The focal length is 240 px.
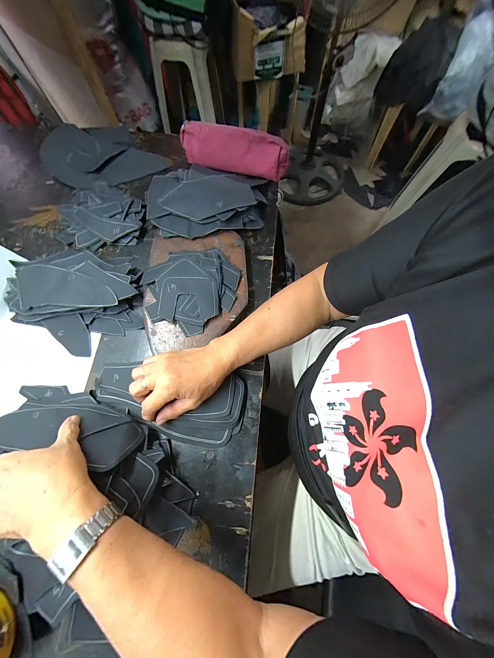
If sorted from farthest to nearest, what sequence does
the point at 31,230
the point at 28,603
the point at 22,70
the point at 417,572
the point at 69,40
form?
the point at 22,70 > the point at 69,40 > the point at 31,230 > the point at 28,603 > the point at 417,572

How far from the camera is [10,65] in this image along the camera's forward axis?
1369mm

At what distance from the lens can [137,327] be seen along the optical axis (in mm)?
407

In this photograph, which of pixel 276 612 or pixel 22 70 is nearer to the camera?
pixel 276 612

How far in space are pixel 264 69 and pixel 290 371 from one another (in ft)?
4.786

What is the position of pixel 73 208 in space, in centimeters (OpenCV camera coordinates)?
(-34.7, -24.0, 47.5)

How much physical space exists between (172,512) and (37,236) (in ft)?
1.826

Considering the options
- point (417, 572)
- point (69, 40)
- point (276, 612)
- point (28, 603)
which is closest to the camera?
point (417, 572)

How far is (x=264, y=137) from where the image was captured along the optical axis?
462 millimetres

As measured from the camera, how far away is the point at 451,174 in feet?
2.790

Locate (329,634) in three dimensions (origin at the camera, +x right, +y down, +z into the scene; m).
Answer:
(0.062, 0.229, 0.178)

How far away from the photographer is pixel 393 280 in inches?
9.41

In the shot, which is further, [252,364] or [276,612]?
[252,364]

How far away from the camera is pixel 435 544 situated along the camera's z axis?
0.156 m

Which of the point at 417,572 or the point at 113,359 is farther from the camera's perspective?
the point at 113,359

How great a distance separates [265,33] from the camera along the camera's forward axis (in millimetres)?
927

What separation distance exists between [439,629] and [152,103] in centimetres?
226.0

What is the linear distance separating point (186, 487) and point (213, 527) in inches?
2.36

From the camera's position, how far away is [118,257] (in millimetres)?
459

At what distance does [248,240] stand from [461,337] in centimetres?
38.0

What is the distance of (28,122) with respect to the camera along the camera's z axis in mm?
1451

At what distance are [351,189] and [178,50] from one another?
107.0 cm

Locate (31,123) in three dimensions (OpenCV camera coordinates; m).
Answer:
(-1.323, -1.260, 1.461)
